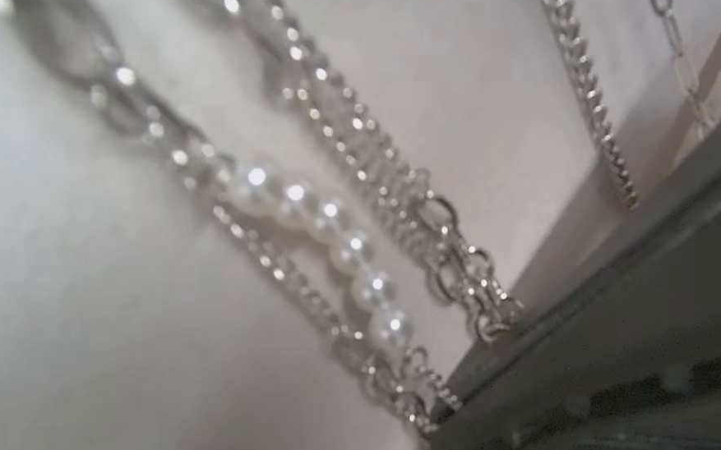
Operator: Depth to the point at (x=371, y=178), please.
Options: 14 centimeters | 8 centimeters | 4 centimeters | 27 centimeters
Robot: 8 centimeters
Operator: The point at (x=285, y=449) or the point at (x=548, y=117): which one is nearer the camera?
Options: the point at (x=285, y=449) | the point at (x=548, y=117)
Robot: the point at (x=285, y=449)
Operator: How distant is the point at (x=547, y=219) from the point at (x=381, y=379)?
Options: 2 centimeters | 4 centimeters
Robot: 4 centimeters
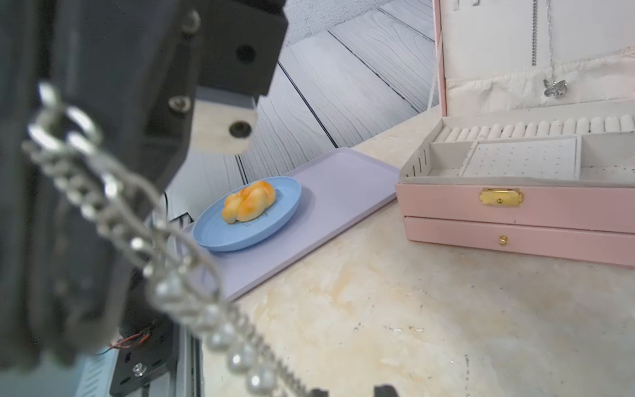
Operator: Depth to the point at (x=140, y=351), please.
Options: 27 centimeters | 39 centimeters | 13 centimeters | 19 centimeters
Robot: 39 centimeters
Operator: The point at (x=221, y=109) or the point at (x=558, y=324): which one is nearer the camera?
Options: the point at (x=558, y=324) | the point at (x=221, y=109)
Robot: the point at (x=221, y=109)
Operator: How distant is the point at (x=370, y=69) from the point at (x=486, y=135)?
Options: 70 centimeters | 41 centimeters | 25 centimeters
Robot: 41 centimeters
